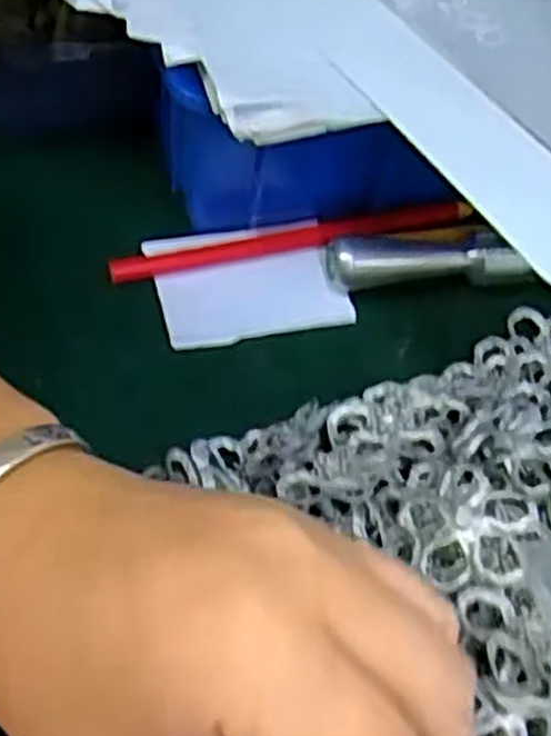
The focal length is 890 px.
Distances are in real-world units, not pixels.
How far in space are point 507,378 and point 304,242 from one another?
98mm

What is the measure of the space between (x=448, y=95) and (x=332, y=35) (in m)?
0.046

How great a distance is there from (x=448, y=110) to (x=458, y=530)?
0.135 m

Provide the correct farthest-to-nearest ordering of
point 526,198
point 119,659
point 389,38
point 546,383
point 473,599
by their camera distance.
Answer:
point 546,383 → point 389,38 → point 526,198 → point 473,599 → point 119,659

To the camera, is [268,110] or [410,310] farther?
[410,310]

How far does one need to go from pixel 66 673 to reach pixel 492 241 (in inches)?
9.96

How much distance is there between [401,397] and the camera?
0.974 feet

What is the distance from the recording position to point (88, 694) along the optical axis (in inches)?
6.53

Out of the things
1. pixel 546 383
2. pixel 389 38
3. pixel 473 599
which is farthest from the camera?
pixel 546 383

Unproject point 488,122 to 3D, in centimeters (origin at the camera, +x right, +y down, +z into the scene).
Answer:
(6.9, -8.0, 28.9)

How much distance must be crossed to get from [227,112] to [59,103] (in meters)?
0.122

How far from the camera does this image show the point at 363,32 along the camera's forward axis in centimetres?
30.5

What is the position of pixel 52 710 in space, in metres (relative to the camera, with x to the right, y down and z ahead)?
(-0.043, 0.065, 0.171)

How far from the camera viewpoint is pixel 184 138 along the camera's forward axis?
35.0 centimetres

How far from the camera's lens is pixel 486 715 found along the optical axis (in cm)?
22.9

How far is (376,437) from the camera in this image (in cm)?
28.6

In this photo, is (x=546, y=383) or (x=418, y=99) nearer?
(x=418, y=99)

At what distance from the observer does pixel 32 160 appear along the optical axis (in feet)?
1.241

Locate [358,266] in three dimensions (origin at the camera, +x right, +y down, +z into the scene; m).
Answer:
(0.033, -0.040, 0.350)

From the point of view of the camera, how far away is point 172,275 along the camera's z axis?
1.170ft

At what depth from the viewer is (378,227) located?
37.3 centimetres

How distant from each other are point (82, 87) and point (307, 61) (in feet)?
0.359
